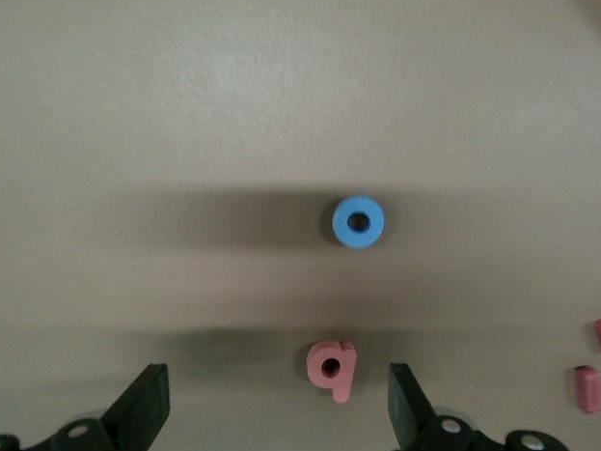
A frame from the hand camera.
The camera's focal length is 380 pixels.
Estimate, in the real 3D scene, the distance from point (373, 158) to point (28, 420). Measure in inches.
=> 9.1 in
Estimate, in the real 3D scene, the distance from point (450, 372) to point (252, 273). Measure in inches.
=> 5.0 in
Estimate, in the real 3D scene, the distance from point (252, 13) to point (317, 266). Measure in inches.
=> 4.8 in
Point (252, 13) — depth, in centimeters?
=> 16.8 cm
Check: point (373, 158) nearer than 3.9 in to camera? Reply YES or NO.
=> NO
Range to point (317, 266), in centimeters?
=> 19.3 cm
